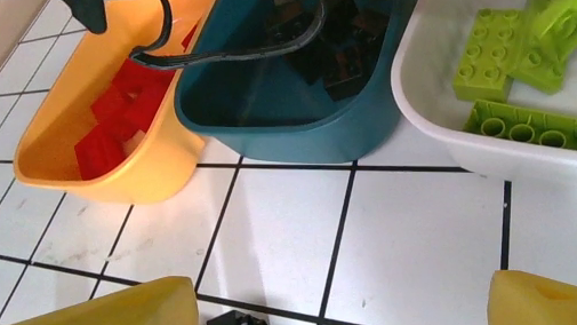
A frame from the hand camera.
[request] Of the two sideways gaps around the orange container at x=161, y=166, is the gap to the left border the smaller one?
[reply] Yes.
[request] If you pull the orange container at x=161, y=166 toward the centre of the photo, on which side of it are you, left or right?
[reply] Right.
